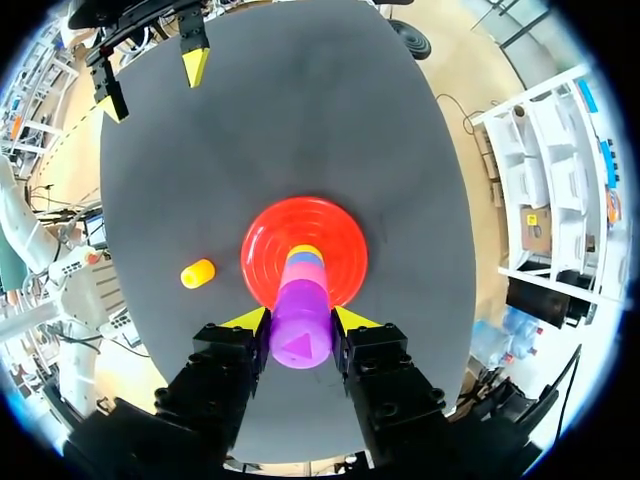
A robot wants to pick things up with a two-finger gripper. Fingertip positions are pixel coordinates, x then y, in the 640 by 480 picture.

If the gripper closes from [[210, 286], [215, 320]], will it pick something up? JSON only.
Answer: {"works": false, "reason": "finger_hits_object"}

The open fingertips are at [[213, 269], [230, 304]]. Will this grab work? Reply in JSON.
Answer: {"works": false, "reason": "slips"}

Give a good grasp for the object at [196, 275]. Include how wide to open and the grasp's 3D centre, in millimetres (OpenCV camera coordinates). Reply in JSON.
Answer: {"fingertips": [[192, 256], [209, 287]], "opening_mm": 49, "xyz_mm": [-148, 54, 262]}

